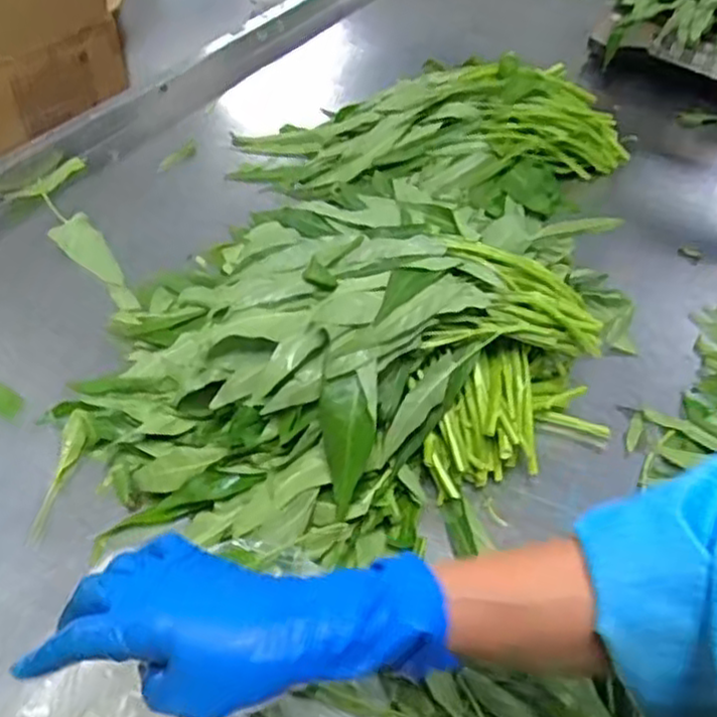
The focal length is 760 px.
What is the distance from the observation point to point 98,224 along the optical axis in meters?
0.820

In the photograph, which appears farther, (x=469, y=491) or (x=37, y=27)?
(x=37, y=27)

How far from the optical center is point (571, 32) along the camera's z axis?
123.2 centimetres

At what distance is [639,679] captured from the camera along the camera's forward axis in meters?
0.347

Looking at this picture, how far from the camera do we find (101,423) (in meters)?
0.633

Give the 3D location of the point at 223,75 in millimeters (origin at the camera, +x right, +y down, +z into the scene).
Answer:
(-181, -379, 1011)

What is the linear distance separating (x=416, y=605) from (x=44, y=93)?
1488 millimetres

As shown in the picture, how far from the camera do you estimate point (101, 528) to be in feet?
1.931

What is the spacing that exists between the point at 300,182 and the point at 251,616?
621 millimetres

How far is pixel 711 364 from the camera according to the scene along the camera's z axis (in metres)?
0.733

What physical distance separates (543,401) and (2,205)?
61.0 centimetres

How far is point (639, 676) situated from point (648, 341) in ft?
1.527

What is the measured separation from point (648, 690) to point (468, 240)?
0.378 m

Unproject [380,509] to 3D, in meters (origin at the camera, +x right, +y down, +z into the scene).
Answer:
(0.017, 0.116, 0.584)

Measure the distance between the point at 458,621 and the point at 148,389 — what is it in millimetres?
385

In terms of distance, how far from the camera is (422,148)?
859 millimetres

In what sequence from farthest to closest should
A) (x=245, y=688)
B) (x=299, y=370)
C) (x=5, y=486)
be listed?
(x=5, y=486) > (x=299, y=370) > (x=245, y=688)

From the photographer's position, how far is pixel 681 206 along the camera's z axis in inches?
36.26

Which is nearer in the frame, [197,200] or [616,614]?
[616,614]

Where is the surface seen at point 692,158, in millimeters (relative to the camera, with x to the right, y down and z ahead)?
(452, -271, 1023)

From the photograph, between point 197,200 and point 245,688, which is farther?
point 197,200

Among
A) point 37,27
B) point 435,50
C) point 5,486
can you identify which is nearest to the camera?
point 5,486

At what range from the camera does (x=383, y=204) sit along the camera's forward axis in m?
0.677
